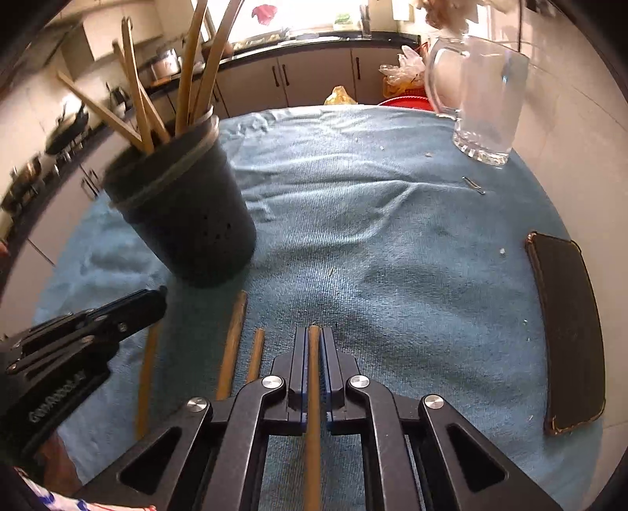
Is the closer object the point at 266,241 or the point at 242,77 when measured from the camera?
the point at 266,241

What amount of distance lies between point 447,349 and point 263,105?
142.1cm

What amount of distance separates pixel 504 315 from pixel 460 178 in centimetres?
14.2

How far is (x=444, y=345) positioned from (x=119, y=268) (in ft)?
0.941

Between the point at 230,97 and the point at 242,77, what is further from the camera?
the point at 230,97

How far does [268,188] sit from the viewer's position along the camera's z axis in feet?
0.700

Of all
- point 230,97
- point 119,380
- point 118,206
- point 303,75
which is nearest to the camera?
point 118,206

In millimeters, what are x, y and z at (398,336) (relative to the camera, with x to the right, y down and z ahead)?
(50, 36, 126)

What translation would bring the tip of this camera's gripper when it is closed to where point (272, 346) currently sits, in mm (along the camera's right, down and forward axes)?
(-23, 7, 6)

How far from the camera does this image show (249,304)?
0.152 m

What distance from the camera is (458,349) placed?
0.379ft

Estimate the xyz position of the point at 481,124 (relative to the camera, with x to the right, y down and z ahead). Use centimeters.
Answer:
(19.2, -16.6, 18.0)

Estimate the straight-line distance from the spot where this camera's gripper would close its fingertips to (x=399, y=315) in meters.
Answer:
0.052

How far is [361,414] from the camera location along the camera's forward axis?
6.8 cm

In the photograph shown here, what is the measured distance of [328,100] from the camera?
1.768 ft

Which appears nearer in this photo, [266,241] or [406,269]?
[406,269]

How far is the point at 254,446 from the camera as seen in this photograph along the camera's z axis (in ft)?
0.170

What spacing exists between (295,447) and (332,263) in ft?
0.379

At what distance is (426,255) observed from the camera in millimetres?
151

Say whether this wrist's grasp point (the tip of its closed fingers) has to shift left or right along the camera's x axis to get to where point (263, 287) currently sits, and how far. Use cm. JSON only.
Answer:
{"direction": "left", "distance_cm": 3.1}

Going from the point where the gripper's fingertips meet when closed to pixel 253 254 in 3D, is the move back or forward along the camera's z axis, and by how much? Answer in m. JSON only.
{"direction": "forward", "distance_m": 0.043}

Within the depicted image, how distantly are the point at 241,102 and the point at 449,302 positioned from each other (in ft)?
4.710

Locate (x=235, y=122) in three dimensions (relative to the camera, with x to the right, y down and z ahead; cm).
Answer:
(-12.5, -25.2, 33.7)

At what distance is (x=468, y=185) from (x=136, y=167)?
256mm

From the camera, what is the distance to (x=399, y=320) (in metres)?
0.131

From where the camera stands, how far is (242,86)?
988 millimetres

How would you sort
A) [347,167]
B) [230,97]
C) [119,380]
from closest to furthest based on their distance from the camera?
[119,380] < [347,167] < [230,97]
